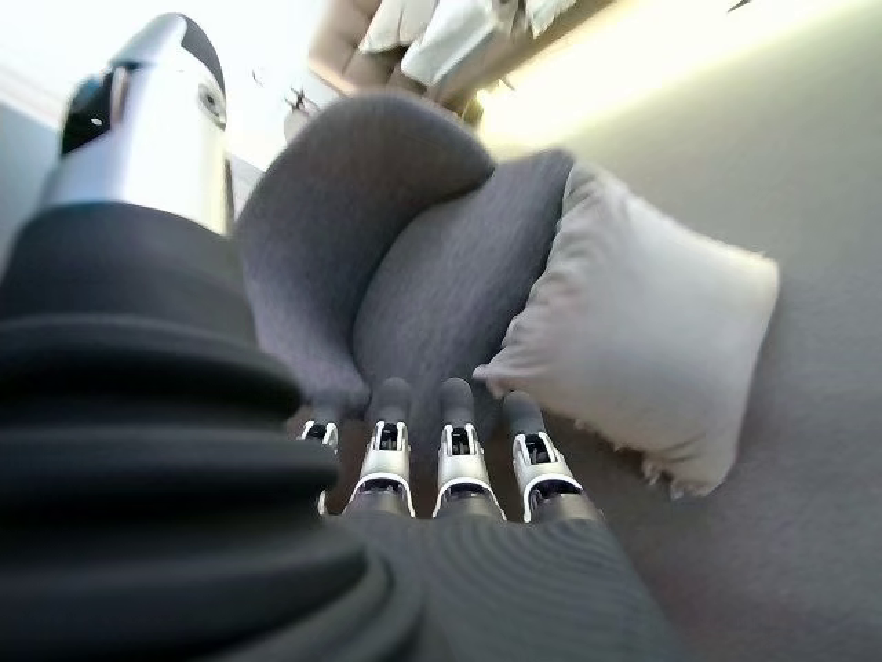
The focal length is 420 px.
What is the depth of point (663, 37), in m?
1.135
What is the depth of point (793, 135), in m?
0.753
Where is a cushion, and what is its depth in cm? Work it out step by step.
Position in the image: (636, 338)
Opposite edges: (594, 426), (696, 234)
Apparent size = √((696 - 594)² + (426 - 234)²) = 217 px
Actual size ≈ 33.1 cm
Depth = focal length · actual size / apparent size = 420 · 33.1 / 217 = 64.1 cm
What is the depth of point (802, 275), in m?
0.656
